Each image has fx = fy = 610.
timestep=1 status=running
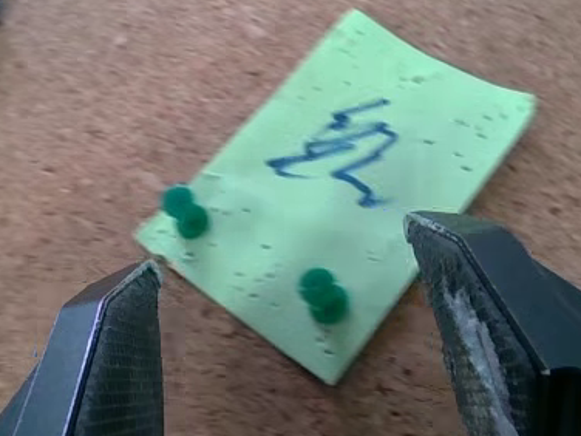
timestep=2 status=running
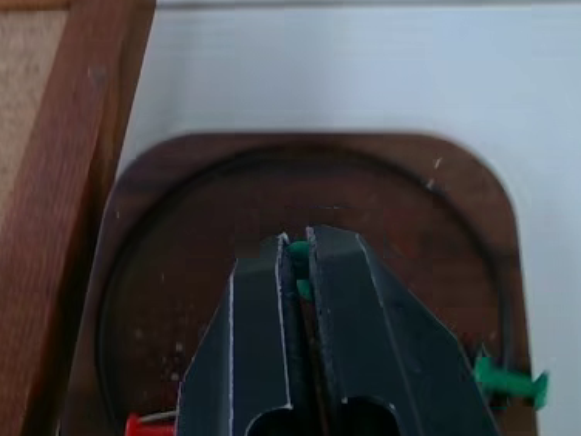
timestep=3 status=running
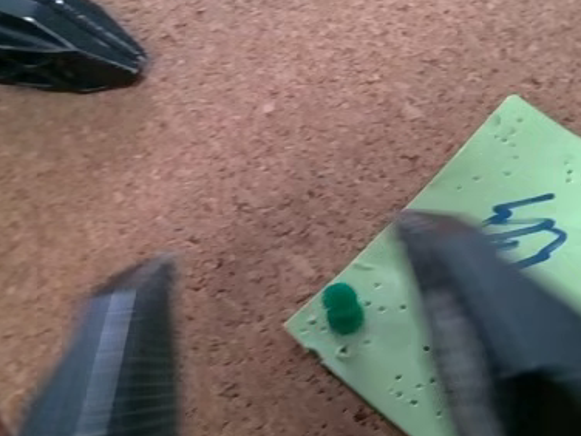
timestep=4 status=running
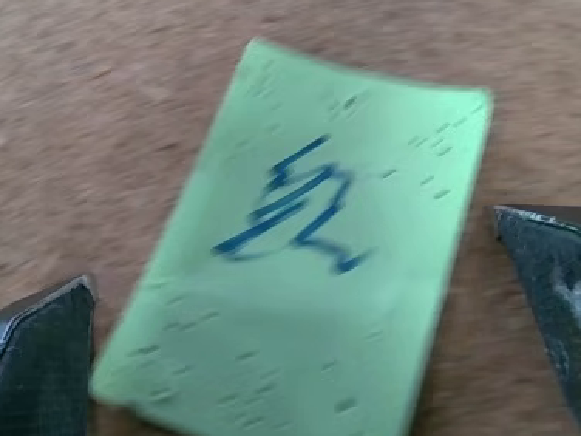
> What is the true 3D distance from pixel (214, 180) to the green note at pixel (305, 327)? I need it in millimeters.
35 millimeters.
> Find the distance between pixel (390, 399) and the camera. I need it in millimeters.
100 millimeters.
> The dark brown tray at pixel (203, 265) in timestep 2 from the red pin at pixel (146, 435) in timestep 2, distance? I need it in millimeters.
40 millimeters.
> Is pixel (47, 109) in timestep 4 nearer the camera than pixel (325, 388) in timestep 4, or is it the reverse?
Pixel (325, 388) in timestep 4.
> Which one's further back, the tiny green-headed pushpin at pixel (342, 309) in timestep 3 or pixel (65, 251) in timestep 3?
Pixel (65, 251) in timestep 3.
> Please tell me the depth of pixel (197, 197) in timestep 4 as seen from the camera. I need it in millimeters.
119 millimeters.
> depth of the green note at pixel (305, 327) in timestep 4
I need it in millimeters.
107 millimeters.
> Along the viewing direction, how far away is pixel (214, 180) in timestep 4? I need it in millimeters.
120 millimeters.
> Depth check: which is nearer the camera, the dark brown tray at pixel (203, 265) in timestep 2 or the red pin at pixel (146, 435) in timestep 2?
The red pin.
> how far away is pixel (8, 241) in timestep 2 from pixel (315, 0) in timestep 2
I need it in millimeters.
119 millimeters.
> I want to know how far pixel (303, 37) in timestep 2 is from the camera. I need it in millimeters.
185 millimeters.
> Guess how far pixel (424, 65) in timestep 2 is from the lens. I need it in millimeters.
179 millimeters.
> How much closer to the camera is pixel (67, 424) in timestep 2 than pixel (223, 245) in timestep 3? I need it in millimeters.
24 millimeters.
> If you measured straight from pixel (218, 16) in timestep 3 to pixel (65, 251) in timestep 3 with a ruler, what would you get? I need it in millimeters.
86 millimeters.
